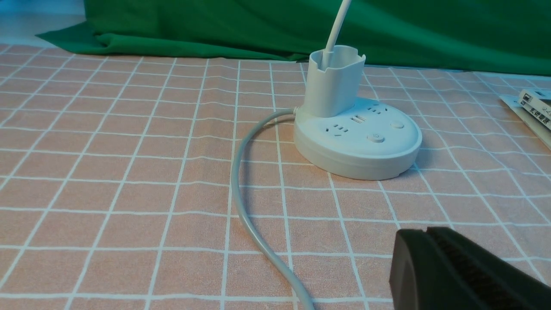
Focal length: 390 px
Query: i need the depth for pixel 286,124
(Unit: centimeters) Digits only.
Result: 45
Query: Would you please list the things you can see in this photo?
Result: Round white device, pale cable, thin white cord or rod, green fabric, tiled surface, whitish object at the right edge, dark gripper part
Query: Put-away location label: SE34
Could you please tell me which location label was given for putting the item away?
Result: SE34
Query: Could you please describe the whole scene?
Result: A round white device with outlet-like holes and a taller holder-like part sits on a surface covered in pinkish-tan tiles with pale lines. A pale cable runs from it toward the camera, and another thin white cord or rod rises from its taller part. Green fabric lies along the back, a whitish object is partly visible at the right edge, and a dark gripper part shows in the lower right corner.
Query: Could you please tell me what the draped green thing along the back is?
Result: It looks like a piece of green fabric.
